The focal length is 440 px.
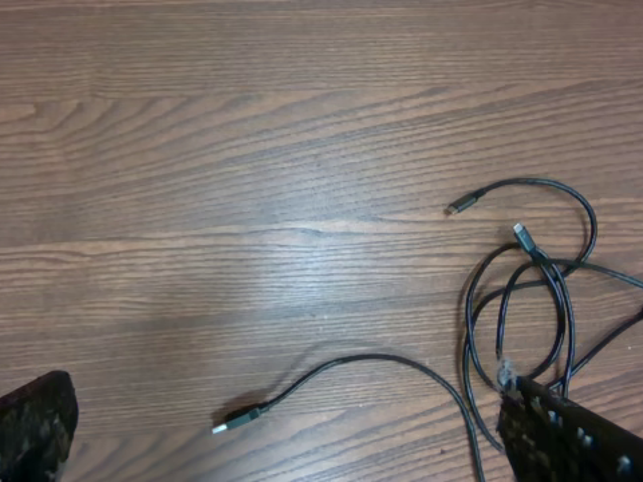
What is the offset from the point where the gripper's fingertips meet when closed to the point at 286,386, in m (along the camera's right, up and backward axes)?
(-0.023, -0.088, -0.269)

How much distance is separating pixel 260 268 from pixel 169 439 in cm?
15.7

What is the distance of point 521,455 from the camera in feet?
0.297

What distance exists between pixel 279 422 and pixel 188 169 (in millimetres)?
228

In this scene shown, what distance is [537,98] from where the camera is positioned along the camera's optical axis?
17.30 inches

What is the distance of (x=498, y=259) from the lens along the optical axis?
0.411 m

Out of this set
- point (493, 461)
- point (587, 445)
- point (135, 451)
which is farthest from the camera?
point (493, 461)

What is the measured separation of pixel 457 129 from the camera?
16.55 inches

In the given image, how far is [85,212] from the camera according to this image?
35.2 centimetres

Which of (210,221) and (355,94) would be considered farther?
(355,94)

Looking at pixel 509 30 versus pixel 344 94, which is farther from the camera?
pixel 509 30

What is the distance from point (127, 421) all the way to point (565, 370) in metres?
0.380

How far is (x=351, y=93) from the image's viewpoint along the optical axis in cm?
40.7

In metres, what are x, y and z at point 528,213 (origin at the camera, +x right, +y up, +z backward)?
(0.193, 0.026, -0.421)

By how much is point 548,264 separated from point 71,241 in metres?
0.418

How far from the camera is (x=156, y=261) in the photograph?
35.7 centimetres

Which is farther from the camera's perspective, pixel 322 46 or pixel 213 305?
pixel 322 46

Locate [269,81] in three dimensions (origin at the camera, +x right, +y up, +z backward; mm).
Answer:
(-48, 146, -394)

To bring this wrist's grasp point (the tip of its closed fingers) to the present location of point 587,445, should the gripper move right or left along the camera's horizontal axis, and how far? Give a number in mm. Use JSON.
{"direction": "right", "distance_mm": 50}

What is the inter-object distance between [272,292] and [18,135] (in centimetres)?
25.4

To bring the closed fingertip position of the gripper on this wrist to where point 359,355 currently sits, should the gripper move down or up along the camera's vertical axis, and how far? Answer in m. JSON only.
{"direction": "down", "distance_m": 0.064}

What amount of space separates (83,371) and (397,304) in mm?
267

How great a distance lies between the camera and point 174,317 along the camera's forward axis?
35.4 cm

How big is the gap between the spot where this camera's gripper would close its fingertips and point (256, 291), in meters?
0.278

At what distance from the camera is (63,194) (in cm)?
35.0

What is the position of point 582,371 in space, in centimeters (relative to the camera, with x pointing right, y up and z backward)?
(23.7, -11.9, -41.1)

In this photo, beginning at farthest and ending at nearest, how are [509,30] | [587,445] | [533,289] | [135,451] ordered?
[509,30] → [533,289] → [135,451] → [587,445]
